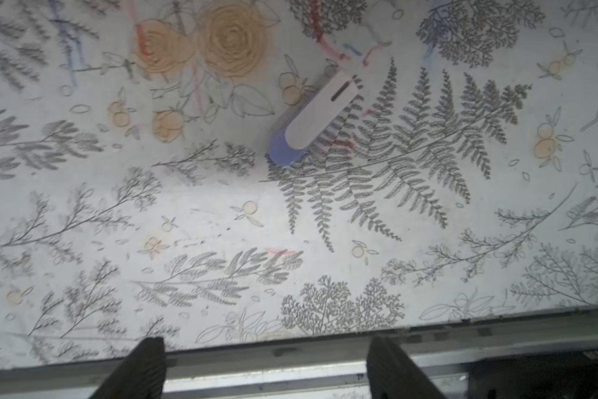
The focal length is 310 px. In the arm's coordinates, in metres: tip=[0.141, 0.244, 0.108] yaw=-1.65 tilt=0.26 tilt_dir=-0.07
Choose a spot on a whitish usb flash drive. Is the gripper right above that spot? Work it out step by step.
Whitish usb flash drive: pixel (299, 133)
Where the gripper would land: (268, 228)
Gap right in the image ≈ 0.017 m
Gap up in the image ≈ 0.055 m
Image right, in the arm's axes = (cos(yaw), sin(yaw)) = (cos(-1.65), sin(-1.65)) = (-0.079, -0.997)
Image up, in the arm's axes = (-sin(yaw), cos(yaw)) = (0.997, -0.079)
Move = gap right * image right + gap up * image up = 0.017 * (-0.079, -0.997) + 0.055 * (0.997, -0.079) = (0.053, -0.021) m
New position = tip + move = (0.141, 0.244) + (0.053, -0.021) = (0.194, 0.223) m
Length of the move = sqrt(0.053^2 + (-0.021)^2) = 0.057 m
Lined up (within 0.02 m)? 0.057 >= 0.02, so no
